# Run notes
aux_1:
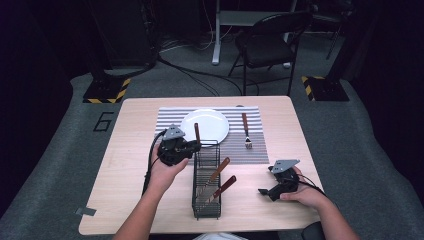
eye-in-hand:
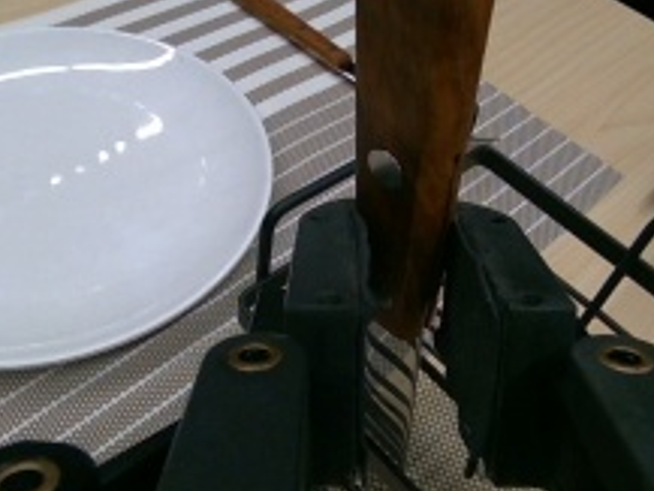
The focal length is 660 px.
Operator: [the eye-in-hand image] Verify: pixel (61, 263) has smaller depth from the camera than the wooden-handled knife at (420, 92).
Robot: no
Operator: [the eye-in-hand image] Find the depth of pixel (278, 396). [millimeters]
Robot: 65 millimeters
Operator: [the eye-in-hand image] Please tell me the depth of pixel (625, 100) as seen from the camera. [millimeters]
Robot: 396 millimeters
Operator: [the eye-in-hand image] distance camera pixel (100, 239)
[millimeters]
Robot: 288 millimeters
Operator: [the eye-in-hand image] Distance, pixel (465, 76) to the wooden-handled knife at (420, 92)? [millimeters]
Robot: 6 millimeters
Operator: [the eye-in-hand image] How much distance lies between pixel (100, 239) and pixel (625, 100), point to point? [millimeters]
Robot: 315 millimeters
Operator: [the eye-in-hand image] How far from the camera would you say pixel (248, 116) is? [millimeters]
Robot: 326 millimeters
